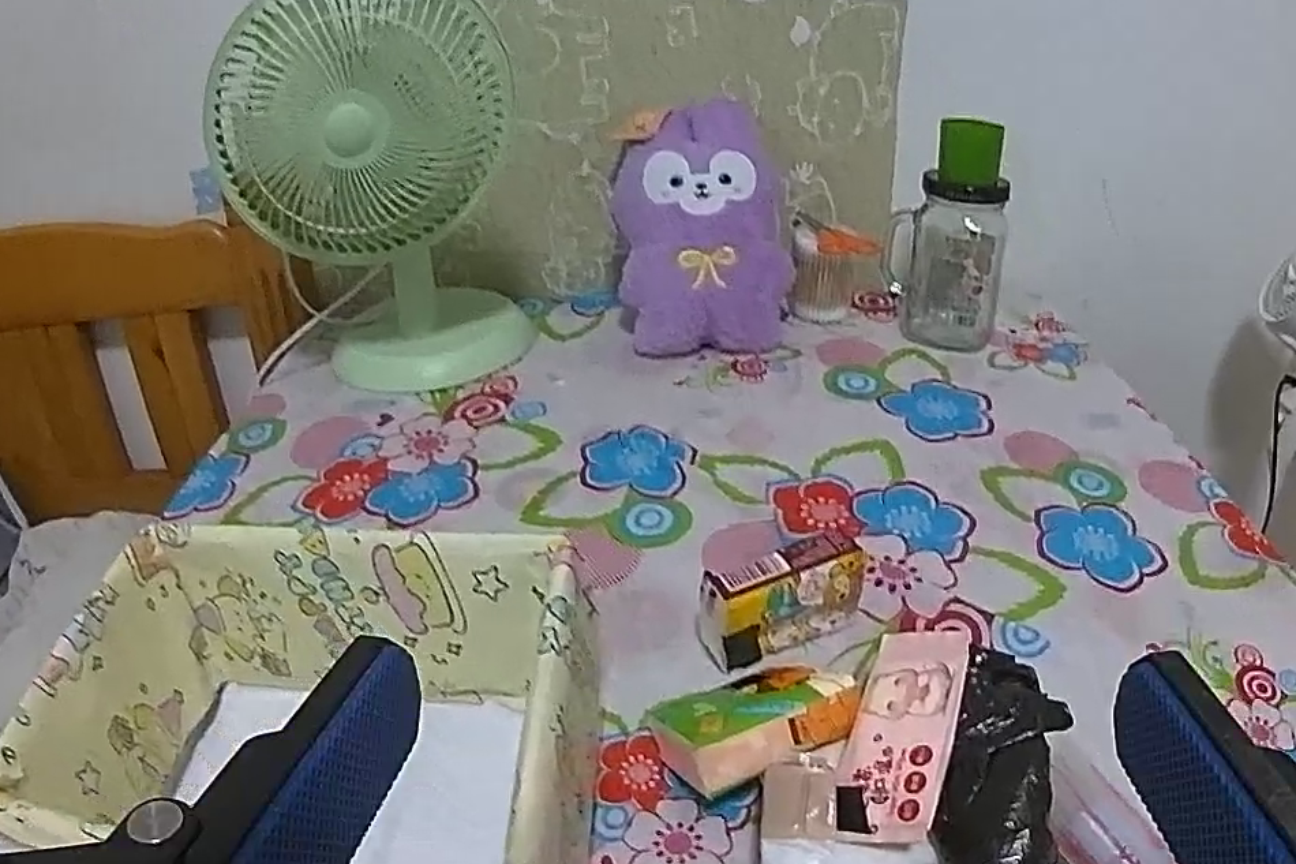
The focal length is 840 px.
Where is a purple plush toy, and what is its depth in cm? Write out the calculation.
Pixel: (696, 199)
Edges: (624, 236), (781, 221)
Apparent size = sqrt((781 - 624)^2 + (236 - 221)^2) = 158 px
Actual size: about 12.8 cm
Depth = focal length * actual size / apparent size = 840 * 12.8 / 158 = 68.1 cm
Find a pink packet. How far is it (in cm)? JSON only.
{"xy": [892, 766], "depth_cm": 28.3}
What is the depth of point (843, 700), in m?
0.31
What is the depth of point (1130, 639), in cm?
39.1
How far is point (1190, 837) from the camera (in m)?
0.08
